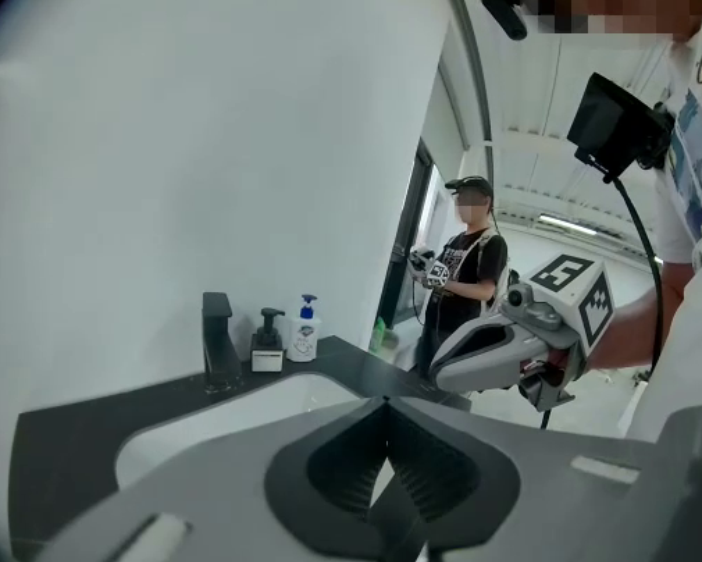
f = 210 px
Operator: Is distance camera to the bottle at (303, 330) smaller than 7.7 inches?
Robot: nope
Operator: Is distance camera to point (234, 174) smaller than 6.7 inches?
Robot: nope
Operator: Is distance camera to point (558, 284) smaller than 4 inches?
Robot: nope
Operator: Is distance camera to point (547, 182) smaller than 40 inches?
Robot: nope
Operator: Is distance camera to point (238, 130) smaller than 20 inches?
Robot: yep
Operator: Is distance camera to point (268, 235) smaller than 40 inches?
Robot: yep
